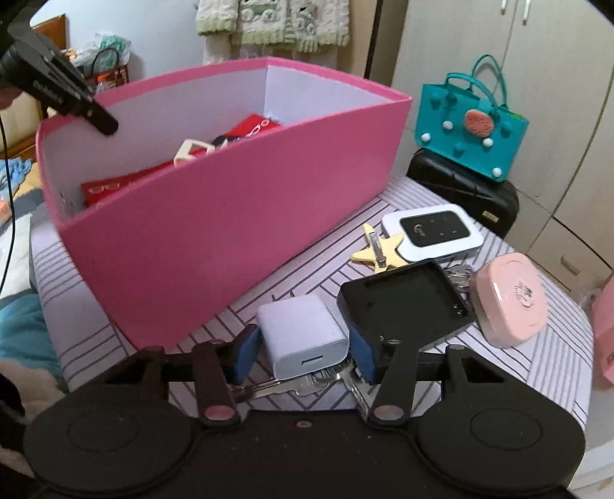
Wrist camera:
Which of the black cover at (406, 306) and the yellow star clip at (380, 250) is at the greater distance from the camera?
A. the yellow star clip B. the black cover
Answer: A
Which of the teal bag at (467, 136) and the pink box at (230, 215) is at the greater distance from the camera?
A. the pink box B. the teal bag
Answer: B
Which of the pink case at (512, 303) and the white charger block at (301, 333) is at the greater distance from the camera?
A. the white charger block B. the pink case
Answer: B
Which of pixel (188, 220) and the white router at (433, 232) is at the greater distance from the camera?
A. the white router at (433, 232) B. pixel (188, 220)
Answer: A
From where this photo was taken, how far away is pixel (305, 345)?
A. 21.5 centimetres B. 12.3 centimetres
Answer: B
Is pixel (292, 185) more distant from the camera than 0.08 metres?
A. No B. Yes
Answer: B
